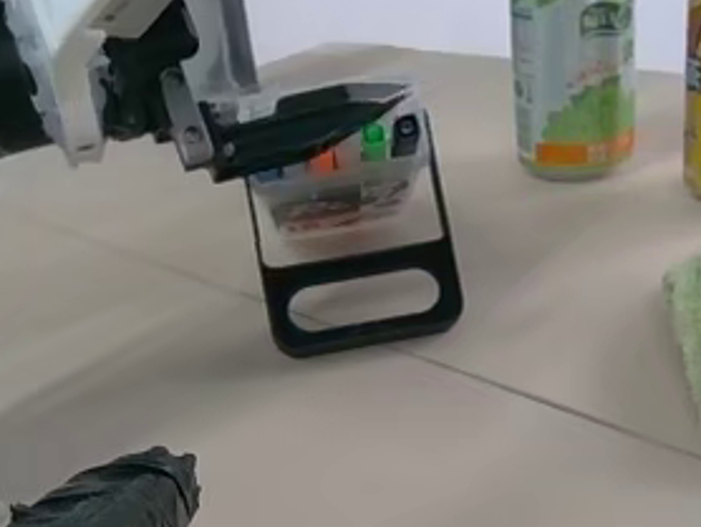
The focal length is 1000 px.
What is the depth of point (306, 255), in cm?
40.1
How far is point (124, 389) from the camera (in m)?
0.405
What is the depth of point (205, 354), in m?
0.421
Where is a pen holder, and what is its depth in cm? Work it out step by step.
Pixel: (346, 215)
Opposite edges: (336, 146), (373, 345)
Size in the image = sqrt((373 - 336)^2 + (345 - 146)^2) = 202 px
True size ≈ 7.7 cm
Depth = focal length * true size / size in the image = 1000 * 7.7 / 202 = 38.1 cm
